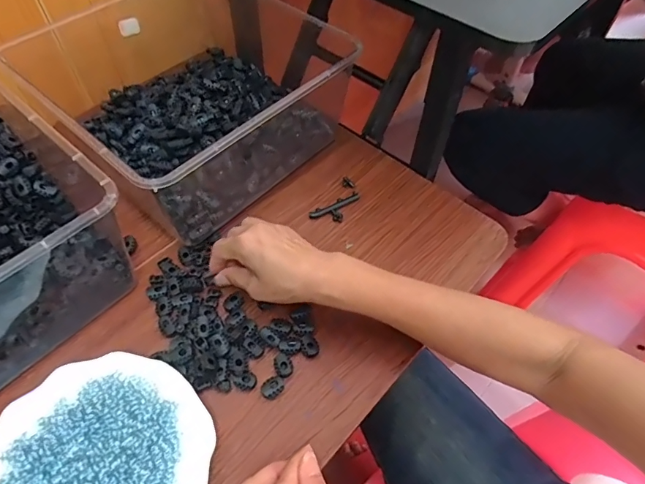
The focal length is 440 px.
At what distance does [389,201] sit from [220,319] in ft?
0.812

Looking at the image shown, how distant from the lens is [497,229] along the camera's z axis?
0.525 m

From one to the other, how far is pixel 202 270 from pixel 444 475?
348mm

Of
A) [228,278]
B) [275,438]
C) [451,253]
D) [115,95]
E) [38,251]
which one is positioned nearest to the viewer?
[38,251]

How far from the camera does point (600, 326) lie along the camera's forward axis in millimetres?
1051

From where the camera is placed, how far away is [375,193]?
554mm

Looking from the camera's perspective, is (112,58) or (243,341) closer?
(243,341)

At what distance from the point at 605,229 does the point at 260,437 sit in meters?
0.587

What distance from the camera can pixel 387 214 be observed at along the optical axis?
1.773ft

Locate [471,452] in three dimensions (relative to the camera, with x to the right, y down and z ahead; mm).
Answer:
(168, 239, 498)

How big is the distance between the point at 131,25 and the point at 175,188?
9.51 inches

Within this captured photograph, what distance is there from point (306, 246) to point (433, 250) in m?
0.180

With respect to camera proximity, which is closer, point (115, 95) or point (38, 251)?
point (38, 251)

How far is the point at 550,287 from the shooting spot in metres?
1.032

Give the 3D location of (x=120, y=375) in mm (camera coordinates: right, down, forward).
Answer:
(-183, 121, 399)

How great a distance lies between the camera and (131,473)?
1.165ft

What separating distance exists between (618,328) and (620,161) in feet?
1.959

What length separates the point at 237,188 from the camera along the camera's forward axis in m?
0.508

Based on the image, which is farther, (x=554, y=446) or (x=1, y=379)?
(x=554, y=446)

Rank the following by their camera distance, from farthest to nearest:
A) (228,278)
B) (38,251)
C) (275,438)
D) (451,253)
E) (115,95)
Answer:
(115,95)
(451,253)
(228,278)
(275,438)
(38,251)

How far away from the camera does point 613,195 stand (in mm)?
659

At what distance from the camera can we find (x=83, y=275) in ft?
1.351

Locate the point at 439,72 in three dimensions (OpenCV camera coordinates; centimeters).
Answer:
(12.4, -18.0, 46.6)
